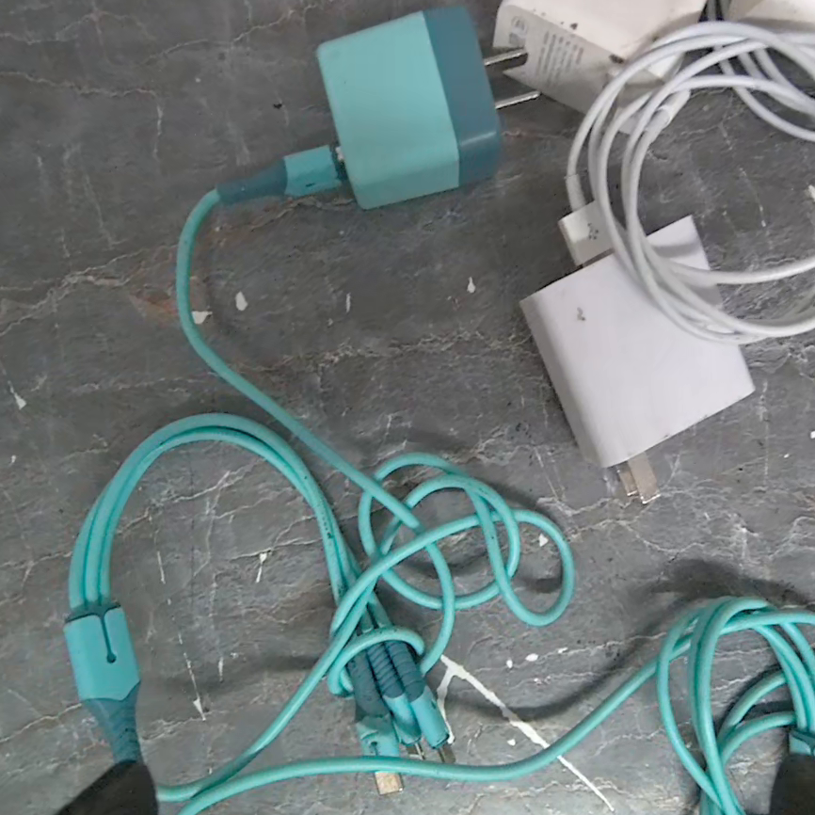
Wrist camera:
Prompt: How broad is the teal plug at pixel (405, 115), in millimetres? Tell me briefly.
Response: The width of the teal plug at pixel (405, 115) is 45mm.

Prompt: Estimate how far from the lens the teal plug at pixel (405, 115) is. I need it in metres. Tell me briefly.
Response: The z-distance from the camera to the teal plug at pixel (405, 115) is 0.179m.

